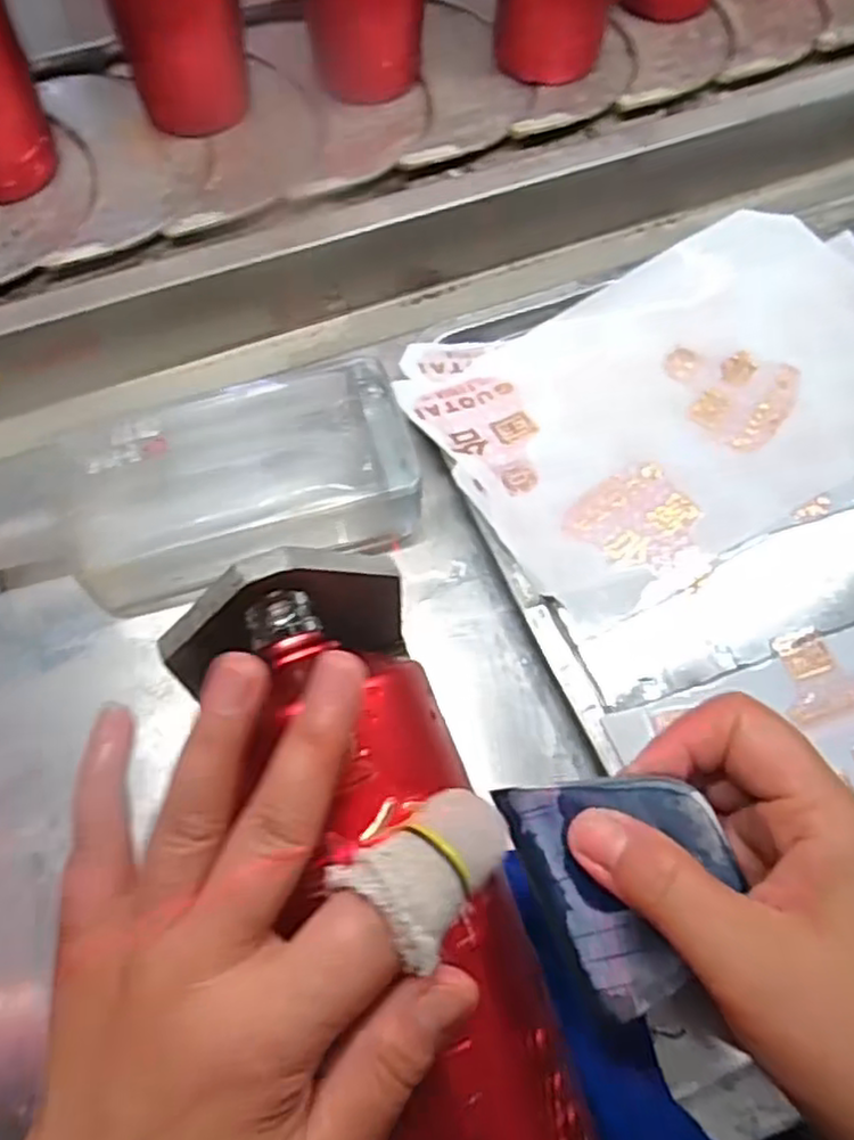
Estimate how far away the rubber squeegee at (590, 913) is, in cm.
23.5
